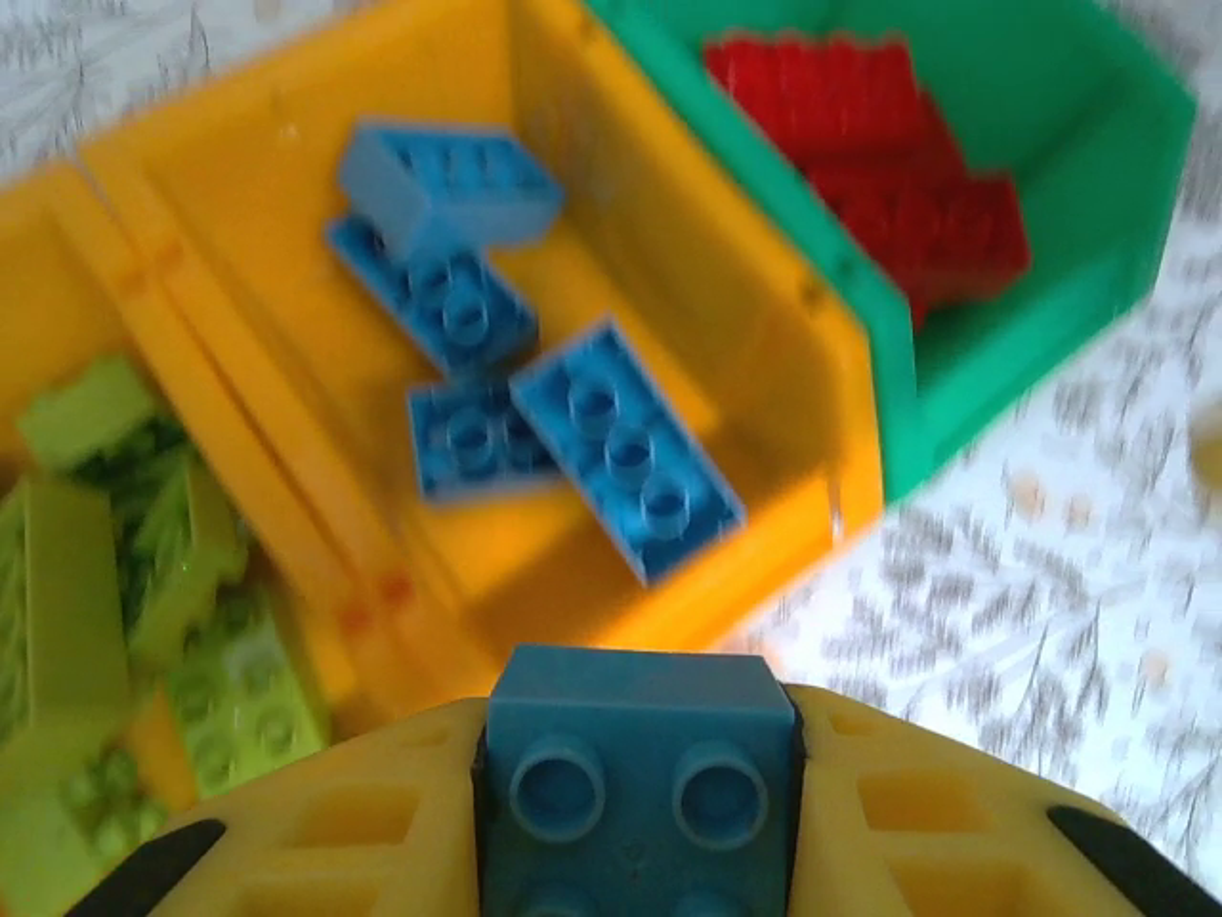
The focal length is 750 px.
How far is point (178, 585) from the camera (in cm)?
16.7
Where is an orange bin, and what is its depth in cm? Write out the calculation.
Location: (218, 182)
Opposite edges: (281, 460), (747, 200)
Size in the image = sqrt((747 - 281)**2 + (460 - 200)**2) = 534 px
True size ~ 12.0 cm
Depth = focal length * true size / size in the image = 750 * 12.0 / 534 = 16.9 cm
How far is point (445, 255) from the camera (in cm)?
21.3
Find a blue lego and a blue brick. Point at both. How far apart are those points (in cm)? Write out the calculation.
Blue lego: at (478, 447), depth ~ 20.9 cm
Blue brick: at (659, 497), depth ~ 19.4 cm
Difference in the image plane ~ 5.2 cm
Depth difference = 20.9 - 19.4 = 1.5 cm
Distance = sqrt(difference in the image plane**2 + depth difference**2) = sqrt(5.2**2 + 1.5**2) = 5.4 cm
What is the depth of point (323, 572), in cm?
14.6
